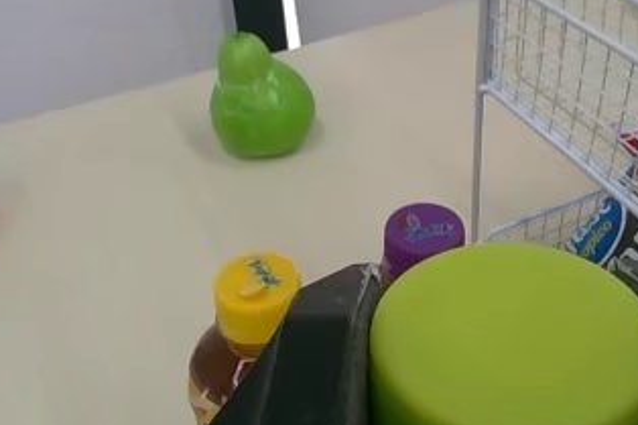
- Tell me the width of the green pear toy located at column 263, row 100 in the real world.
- 70 millimetres.
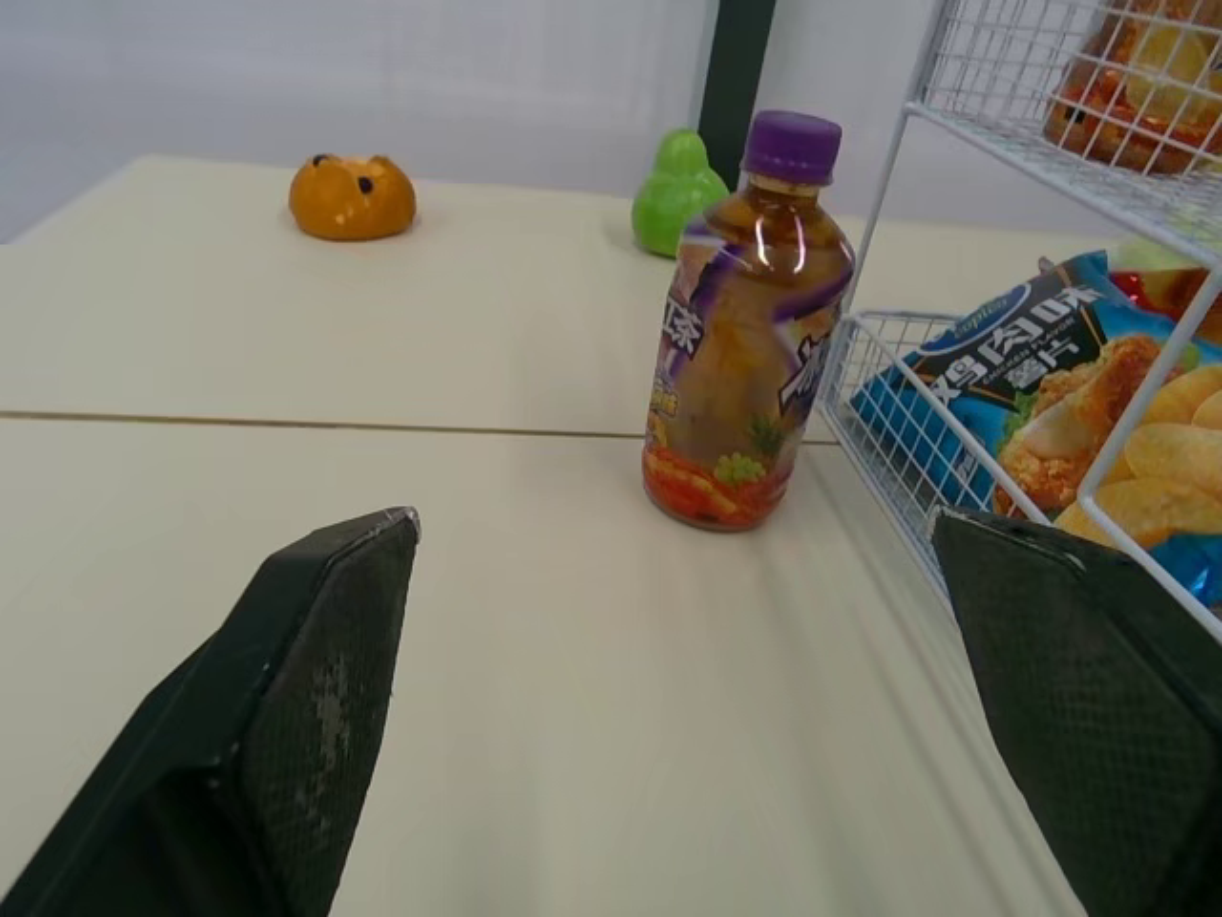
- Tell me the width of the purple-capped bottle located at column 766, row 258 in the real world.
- 59 millimetres.
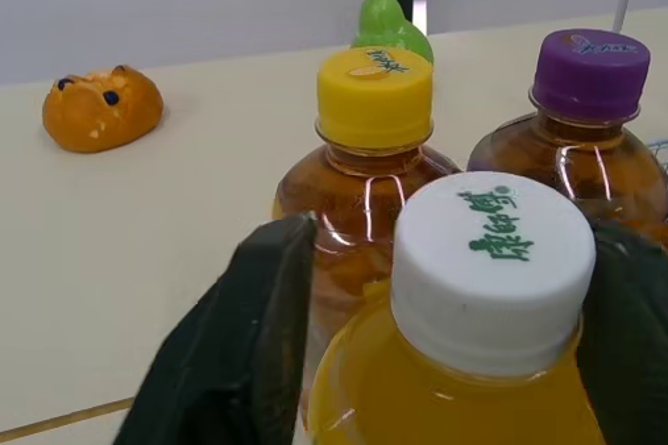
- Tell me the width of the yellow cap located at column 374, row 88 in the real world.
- 28 millimetres.
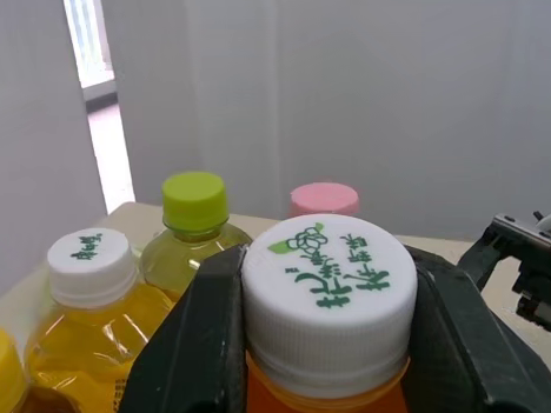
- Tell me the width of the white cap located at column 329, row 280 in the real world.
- 28 millimetres.
